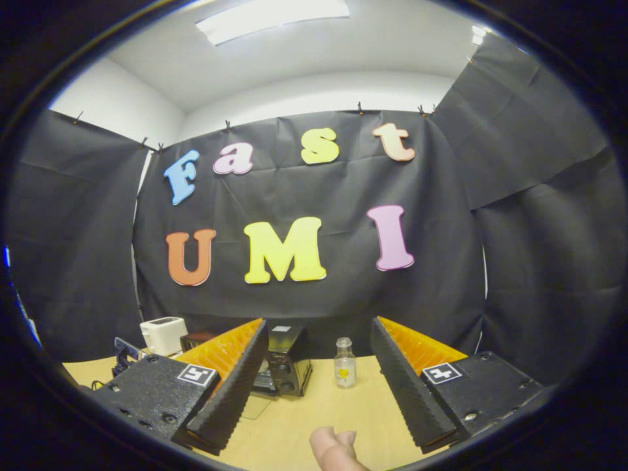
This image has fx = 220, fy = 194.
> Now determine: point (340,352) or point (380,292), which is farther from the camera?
Point (380,292)
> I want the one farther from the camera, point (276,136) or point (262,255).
Point (276,136)
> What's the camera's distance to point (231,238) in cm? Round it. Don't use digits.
Ninety-two centimetres
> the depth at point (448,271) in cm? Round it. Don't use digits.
Seventy-four centimetres
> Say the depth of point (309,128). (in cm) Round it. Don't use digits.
One hundred five centimetres
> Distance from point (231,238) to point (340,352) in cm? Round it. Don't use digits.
Seventy-two centimetres
